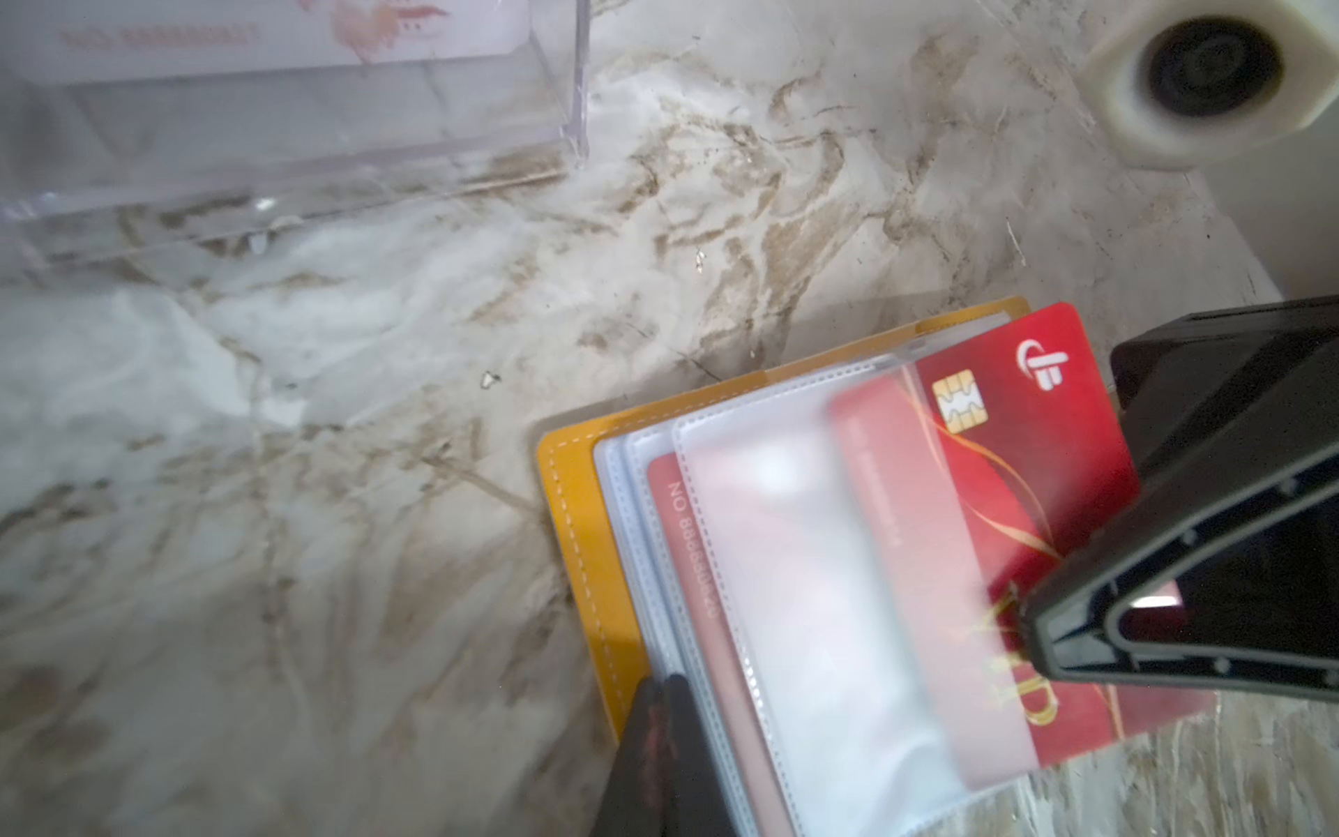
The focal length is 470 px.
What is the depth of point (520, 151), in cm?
11.3
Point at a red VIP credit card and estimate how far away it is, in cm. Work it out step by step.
Position in the image: (983, 446)
Opposite edges: (893, 591), (1118, 511)
Size in pixels = sqrt((1118 - 893)**2 + (591 - 511)**2) = 239 px
True size ~ 4.8 cm
Distance = focal length * true size / size in pixels = 470 * 4.8 / 239 = 9.4 cm
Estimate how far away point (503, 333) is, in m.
0.105
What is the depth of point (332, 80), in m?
0.098
